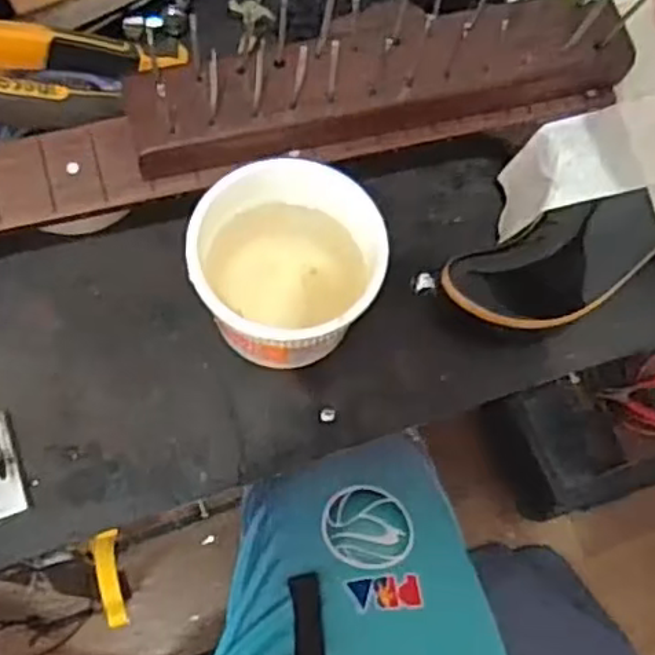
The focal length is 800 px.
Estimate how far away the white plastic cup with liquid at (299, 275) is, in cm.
41.2
